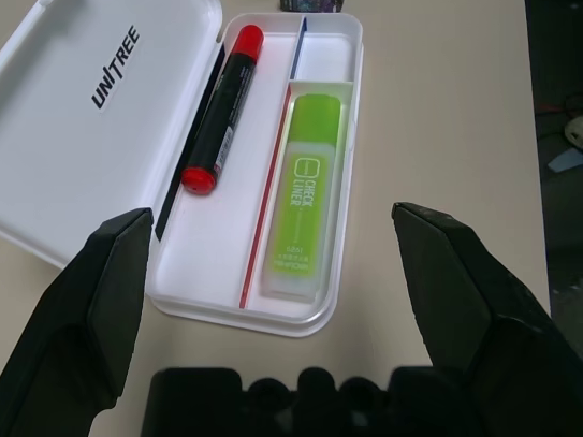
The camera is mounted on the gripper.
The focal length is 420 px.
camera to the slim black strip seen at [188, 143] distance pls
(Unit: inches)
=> Approximately 8.9in.
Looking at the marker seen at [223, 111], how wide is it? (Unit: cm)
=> I'd estimate 1.8cm.
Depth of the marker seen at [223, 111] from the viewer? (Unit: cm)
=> 23.2cm, roughly.
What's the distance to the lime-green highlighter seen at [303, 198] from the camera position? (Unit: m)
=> That's 0.198m.
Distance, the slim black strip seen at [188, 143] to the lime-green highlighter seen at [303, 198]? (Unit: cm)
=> Straight line: 7.1cm.
